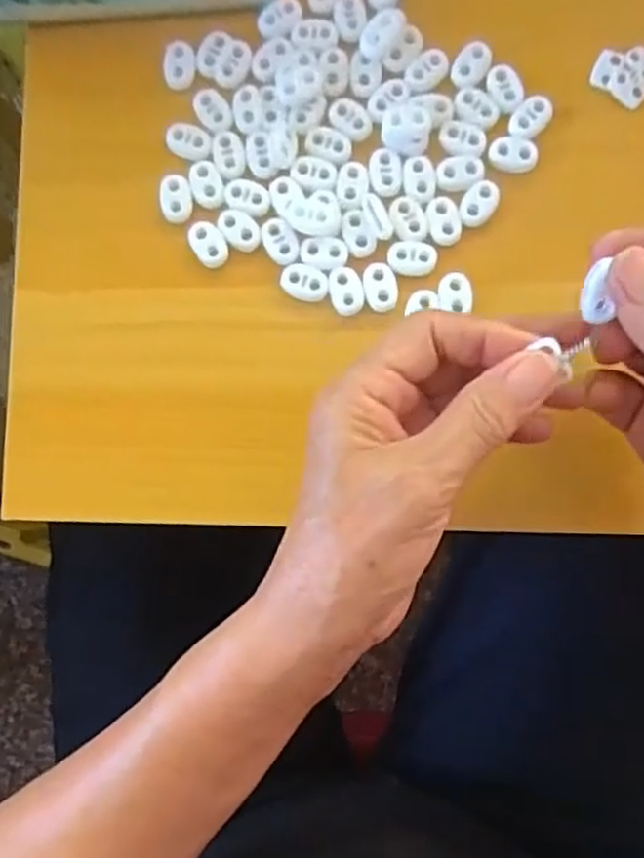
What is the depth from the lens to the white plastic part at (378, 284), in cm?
33.2
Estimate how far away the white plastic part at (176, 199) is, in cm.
34.0
